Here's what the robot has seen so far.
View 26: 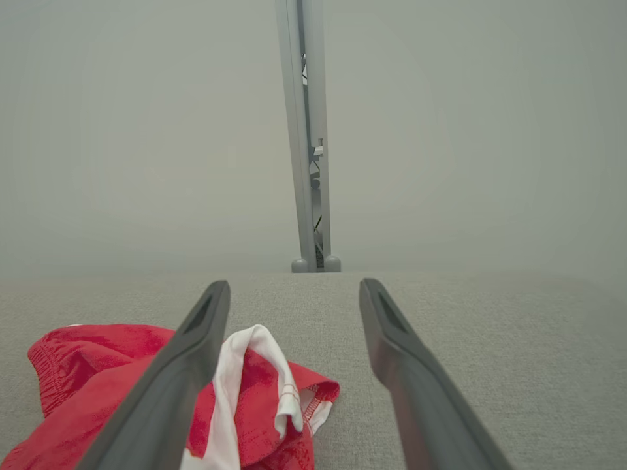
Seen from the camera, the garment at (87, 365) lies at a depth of 23.4 centimetres.
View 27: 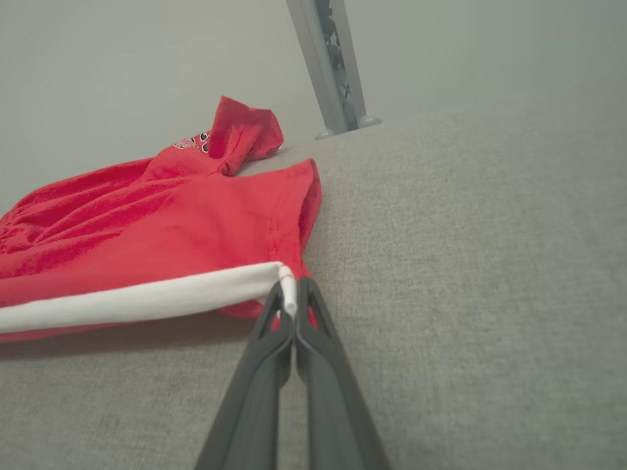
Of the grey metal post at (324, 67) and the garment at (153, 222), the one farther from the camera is the grey metal post.
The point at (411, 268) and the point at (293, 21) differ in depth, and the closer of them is the point at (411, 268).
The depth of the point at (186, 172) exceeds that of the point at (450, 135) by 7.0 centimetres.
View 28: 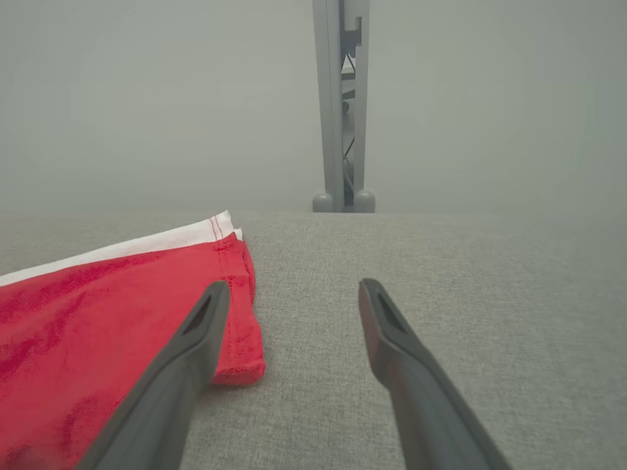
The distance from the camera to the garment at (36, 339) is 17.2 centimetres.
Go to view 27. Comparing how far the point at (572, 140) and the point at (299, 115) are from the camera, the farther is the point at (299, 115).
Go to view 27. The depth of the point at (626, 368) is 9.0 centimetres.
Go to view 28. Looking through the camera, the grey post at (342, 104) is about 53.1 centimetres away.
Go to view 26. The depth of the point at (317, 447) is 21.1 centimetres.
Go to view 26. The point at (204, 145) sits 65.8 centimetres from the camera.
